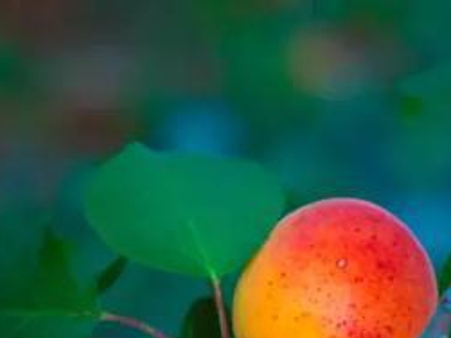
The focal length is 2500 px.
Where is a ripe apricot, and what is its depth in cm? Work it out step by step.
Pixel: (336, 288)
Edge pixels: (234, 313), (430, 266)
Apparent span = √((430 − 234)² + (313 − 266)²) = 202 px
Actual span ≈ 4.4 cm
Depth = focal length × actual span ÷ apparent span = 2500 × 4.4 ÷ 202 = 54.5 cm
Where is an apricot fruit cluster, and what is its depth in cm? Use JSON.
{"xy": [304, 328], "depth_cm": 54.6}
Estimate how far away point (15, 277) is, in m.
0.601
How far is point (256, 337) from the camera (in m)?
0.555
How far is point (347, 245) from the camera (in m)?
0.552
